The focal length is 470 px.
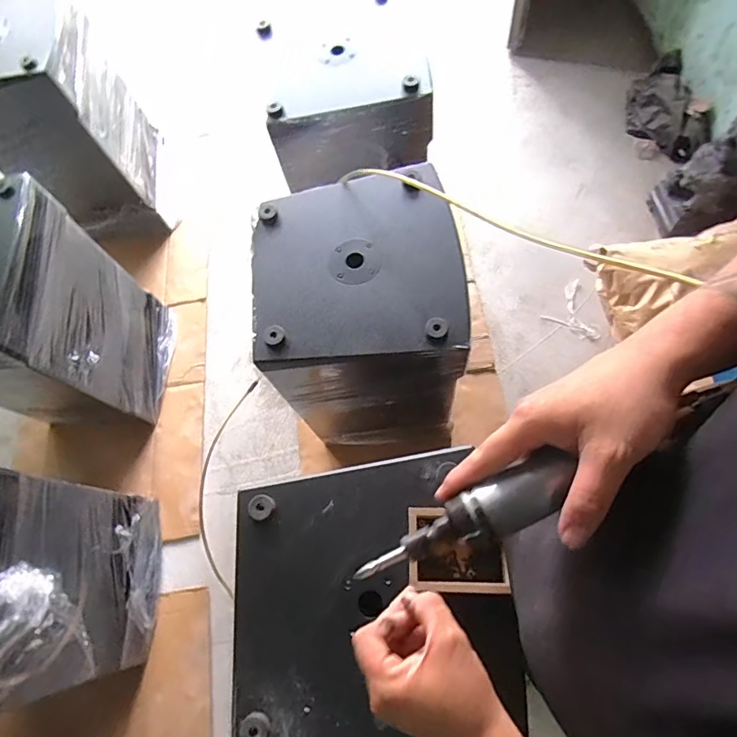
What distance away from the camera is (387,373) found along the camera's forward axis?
92.1 cm

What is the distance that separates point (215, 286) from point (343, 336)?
0.932 m

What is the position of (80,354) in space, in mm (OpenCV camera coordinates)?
(-730, -35, 1185)

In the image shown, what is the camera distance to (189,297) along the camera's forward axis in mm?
1679

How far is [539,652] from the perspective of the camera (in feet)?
1.230

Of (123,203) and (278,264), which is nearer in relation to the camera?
(278,264)

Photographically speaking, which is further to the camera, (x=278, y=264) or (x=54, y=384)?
(x=54, y=384)

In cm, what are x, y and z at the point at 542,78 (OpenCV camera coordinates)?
(67.4, -112.3, 181.4)

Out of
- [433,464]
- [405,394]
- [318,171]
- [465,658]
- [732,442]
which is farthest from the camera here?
[318,171]

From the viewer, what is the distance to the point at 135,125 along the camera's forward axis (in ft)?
5.096

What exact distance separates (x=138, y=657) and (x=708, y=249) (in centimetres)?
178.3

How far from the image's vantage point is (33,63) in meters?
1.127

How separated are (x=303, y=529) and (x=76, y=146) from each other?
133.2cm

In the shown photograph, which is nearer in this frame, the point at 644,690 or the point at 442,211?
the point at 644,690

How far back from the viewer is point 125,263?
168.4 cm

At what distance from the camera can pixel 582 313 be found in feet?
4.862

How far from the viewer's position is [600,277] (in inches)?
54.72

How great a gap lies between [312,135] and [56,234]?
653 millimetres

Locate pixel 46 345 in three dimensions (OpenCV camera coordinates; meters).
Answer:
(-0.738, -0.053, 1.072)

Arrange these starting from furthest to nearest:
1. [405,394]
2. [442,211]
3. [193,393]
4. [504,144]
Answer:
[504,144] → [193,393] → [405,394] → [442,211]

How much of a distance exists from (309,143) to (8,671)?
1.237 metres

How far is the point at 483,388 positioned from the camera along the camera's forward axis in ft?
4.783

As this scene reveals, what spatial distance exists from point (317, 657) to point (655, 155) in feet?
6.117
